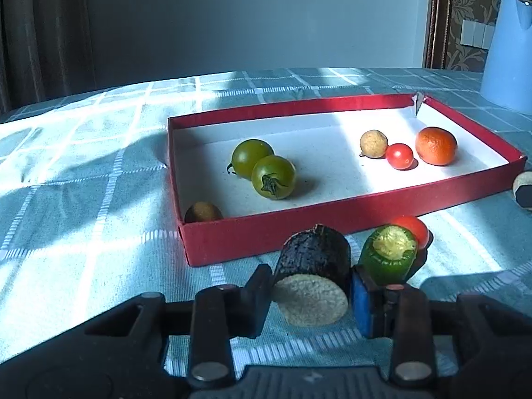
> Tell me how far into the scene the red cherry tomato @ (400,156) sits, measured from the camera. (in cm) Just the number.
31.6
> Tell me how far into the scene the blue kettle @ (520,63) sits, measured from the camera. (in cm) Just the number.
52.9
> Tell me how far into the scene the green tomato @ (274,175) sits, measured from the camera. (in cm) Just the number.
25.2
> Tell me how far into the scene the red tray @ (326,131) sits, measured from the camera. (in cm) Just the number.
38.7
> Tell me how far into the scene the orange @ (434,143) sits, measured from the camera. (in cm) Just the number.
32.4
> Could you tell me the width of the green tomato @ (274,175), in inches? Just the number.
1.3
